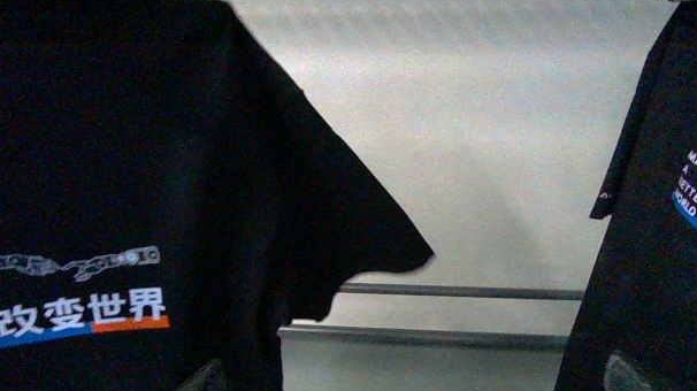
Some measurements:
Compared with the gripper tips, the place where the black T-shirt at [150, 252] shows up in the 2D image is higher.
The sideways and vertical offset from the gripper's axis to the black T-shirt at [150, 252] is 8 inches left and 4 inches down.
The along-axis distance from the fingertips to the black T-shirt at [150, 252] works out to 10 inches.
